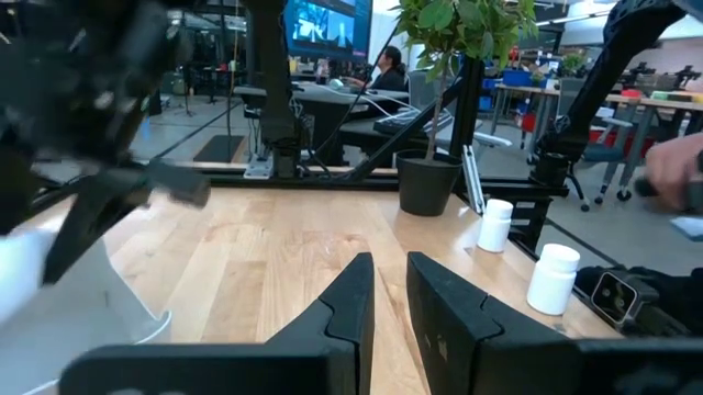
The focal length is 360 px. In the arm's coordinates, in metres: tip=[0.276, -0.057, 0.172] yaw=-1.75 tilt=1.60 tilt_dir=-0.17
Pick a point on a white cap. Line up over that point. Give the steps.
White cap: at (560, 257)
Where the gripper would land: below the picture
Error right in the picture ~ 0.218 m
Error up in the picture ~ 0.243 m
Picture right, in the arm's axes = (cos(yaw), sin(yaw)) = (cos(-1.75), sin(-1.75)) = (-0.178, -0.984)
Picture up, in the arm's axes = (-sin(yaw), cos(yaw)) = (0.984, -0.178)
Move = error right * picture right + error up * picture up = 0.218 * (-0.178, -0.984) + 0.243 * (0.984, -0.178) = (0.200, -0.258) m
Goal = tip + move = (0.276, -0.057) + (0.200, -0.258) = (0.476, -0.315) m
Distance to move = sqrt(0.200**2 + (-0.258)**2) = 0.326 m
Lined up to begin with (within 0.02 m)? 0.326 >= 0.02, so no
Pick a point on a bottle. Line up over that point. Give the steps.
Bottle: at (553, 280)
Where the gripper would land: below the picture
Error right in the picture ~ 0.216 m
Error up in the picture ~ 0.240 m
Picture right, in the arm's axes = (cos(yaw), sin(yaw)) = (cos(-1.75), sin(-1.75)) = (-0.178, -0.984)
Picture up, in the arm's axes = (-sin(yaw), cos(yaw)) = (0.984, -0.178)
Move = error right * picture right + error up * picture up = 0.216 * (-0.178, -0.984) + 0.240 * (0.984, -0.178) = (0.198, -0.255) m
Goal = tip + move = (0.276, -0.057) + (0.198, -0.255) = (0.474, -0.312) m
Distance to move = sqrt(0.198**2 + (-0.255)**2) = 0.323 m
Lined up to begin with (within 0.02 m)? 0.323 >= 0.02, so no
